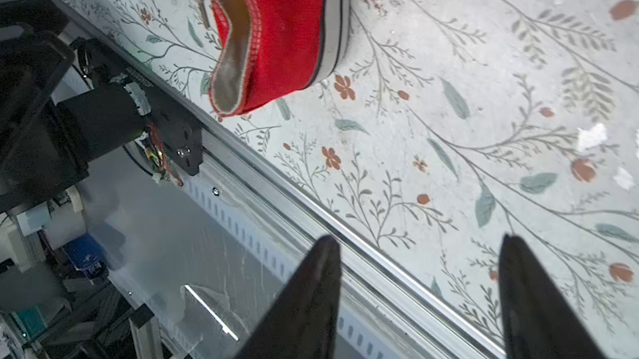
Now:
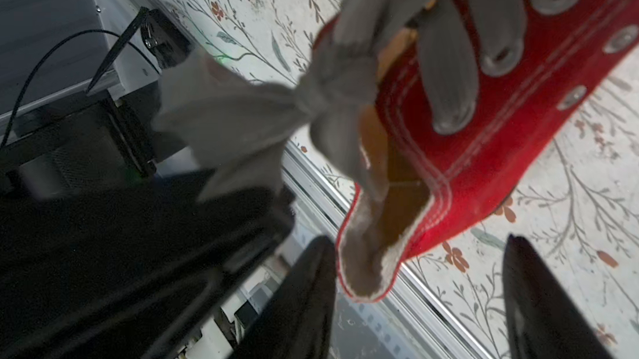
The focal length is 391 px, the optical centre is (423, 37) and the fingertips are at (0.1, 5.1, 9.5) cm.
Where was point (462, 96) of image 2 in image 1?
out of view
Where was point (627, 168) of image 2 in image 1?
[393, 19]
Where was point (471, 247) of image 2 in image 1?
[338, 140]
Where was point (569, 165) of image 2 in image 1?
[369, 33]
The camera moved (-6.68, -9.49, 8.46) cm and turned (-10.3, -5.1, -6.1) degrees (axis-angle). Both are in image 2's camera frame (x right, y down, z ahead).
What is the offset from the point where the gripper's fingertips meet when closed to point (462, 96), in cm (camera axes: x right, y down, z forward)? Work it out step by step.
Same point in image 1: out of view, so can't triangulate
Depth by eye ≈ 8.1 cm
Right of the camera = (x − centre x) × depth / focal length = (462 − 423) × 8.1 / 391 = 0.8 cm
Down from the camera = (y − centre y) × depth / focal length = (96 − 37) × 8.1 / 391 = 1.2 cm
Offset = (right, down, depth) − fingertips = (0.8, 1.2, 8.1) − (0.1, 5.1, 9.5) = (0.7, -3.9, -1.4) cm
Would the fingertips close on that exact spot? no
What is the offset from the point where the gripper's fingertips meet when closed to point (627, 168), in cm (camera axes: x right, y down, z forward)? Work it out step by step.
Same point in image 1: (393, 19)
Lens distortion: small
Without the rotation = (393, 19) rotated by (10.3, 5.1, 6.1) degrees = (434, -54)
Disparity in y = -54 − 168 = -222 px
Pixels from centre = -54 − 37 = -91 px
Depth = (focal length × move down − pixels from centre × move ahead) / disparity = (391 × (-9.49) − (-91) × 8.46) / (-222) = (-3710.59 − (-769.86)) / (-222) = -2940.73 / (-222) = 13.2 cm
Right of the camera ≈ 6.9 cm
Down from the camera ≈ 4.2 cm
Offset = (right, down, depth) − fingertips = (6.9, 4.2, 13.2) − (0.1, 5.1, 9.5) = (6.8, -0.9, 3.7) cm
Would the fingertips close on that exact spot? no
